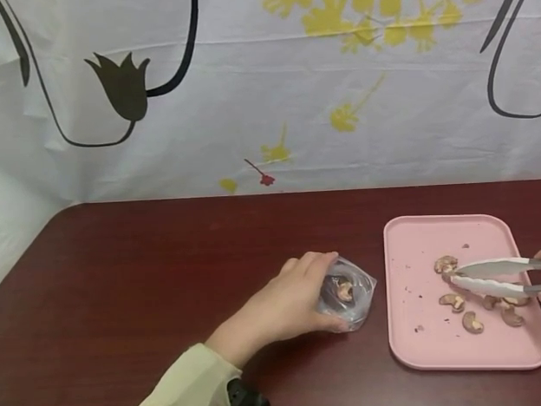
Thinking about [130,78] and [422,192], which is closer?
[130,78]

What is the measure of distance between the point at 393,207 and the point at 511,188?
0.20 metres

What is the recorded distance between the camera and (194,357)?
14.63 inches

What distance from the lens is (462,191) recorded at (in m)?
0.63

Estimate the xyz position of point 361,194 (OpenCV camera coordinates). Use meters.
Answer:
(0.149, -0.015, 0.666)

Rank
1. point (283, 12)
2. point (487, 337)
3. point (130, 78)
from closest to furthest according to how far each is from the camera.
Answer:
point (487, 337)
point (283, 12)
point (130, 78)

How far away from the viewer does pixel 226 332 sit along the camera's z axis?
398 mm

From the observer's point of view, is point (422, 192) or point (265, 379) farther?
point (422, 192)

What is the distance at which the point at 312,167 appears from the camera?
639mm

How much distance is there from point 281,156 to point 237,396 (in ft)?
1.21

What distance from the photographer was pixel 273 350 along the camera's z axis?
1.560ft

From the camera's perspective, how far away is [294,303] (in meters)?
0.42

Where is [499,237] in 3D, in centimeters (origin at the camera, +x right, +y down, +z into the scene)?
(30.3, 5.1, 50.7)

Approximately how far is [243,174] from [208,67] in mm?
187

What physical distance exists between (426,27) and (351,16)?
3.51 inches

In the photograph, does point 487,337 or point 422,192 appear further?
point 422,192

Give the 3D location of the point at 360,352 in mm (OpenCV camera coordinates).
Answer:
(100, 186, 450)

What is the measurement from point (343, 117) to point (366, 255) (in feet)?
0.70

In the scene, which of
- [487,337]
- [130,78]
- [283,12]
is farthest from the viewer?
[130,78]

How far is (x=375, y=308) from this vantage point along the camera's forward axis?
47.9 cm

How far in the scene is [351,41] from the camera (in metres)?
0.48

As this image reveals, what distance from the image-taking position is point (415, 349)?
42.5cm

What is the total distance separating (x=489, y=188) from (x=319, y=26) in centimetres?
38.8
